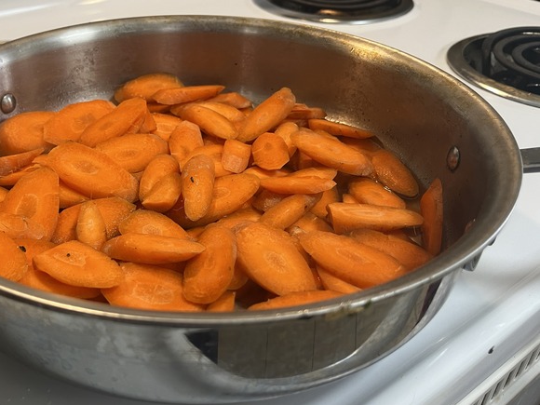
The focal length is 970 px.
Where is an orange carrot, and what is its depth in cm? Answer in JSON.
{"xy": [351, 259], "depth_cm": 39.3}
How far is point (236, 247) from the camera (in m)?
0.40
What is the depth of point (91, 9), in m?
0.68
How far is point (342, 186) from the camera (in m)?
0.49
